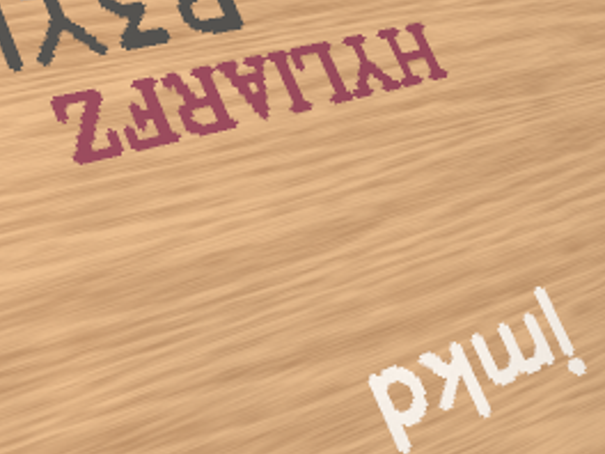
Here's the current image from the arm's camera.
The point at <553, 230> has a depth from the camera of 20.9 centimetres.
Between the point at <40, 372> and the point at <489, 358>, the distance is 9.5 centimetres.
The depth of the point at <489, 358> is 18.7 centimetres.
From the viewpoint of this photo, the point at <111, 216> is 16.3 centimetres away.
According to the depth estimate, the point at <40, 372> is 14.5 centimetres from the camera.
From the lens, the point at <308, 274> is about 17.6 centimetres away.
